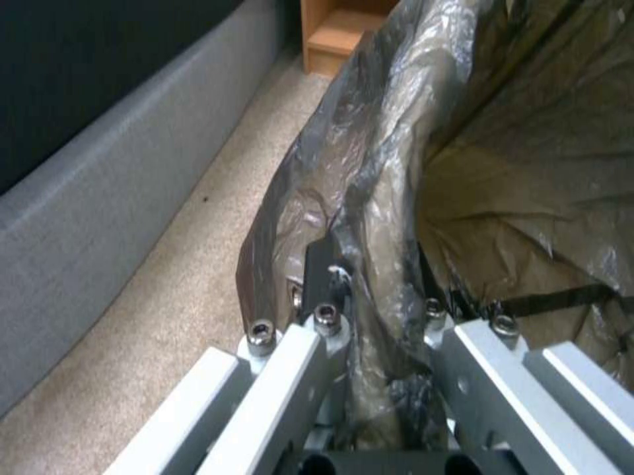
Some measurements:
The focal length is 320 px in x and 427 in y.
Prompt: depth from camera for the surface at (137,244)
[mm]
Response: 520mm.

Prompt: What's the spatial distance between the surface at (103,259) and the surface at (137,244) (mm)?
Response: 62mm.

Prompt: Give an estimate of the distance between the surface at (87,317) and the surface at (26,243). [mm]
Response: 132mm.

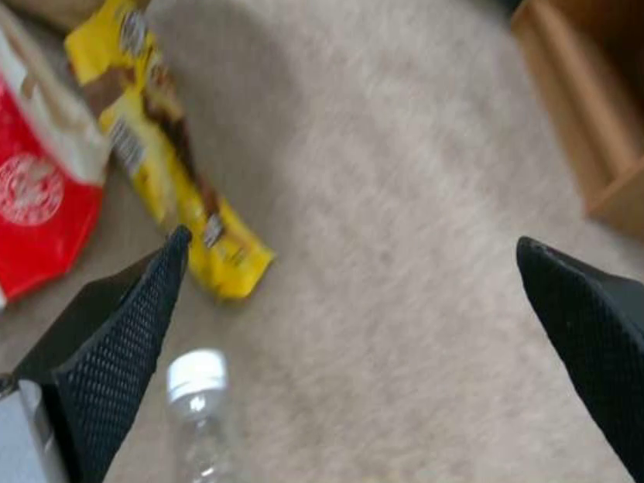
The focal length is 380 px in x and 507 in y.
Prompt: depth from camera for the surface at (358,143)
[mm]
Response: 438mm.

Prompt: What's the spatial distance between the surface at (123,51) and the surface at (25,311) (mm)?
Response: 157mm.

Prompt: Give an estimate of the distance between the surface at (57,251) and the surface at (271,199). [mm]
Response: 169mm.

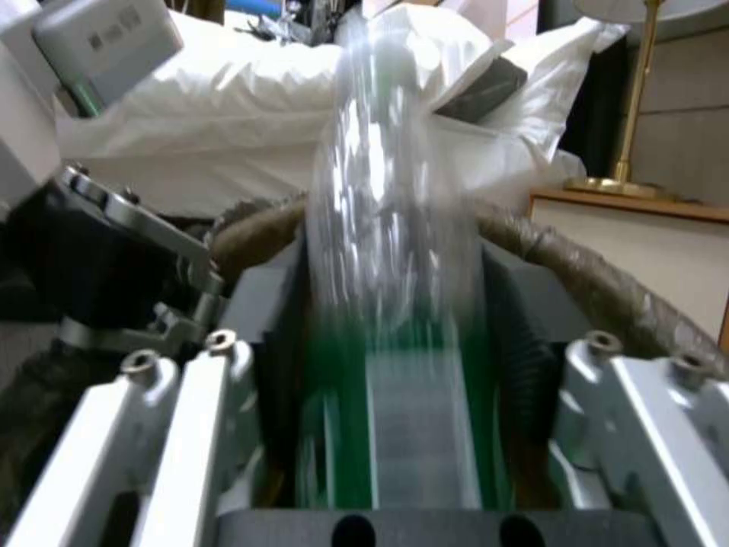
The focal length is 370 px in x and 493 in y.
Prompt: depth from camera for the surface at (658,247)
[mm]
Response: 623mm.

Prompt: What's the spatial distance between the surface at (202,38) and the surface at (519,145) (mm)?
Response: 668mm.

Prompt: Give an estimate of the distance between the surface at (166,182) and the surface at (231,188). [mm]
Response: 92mm.

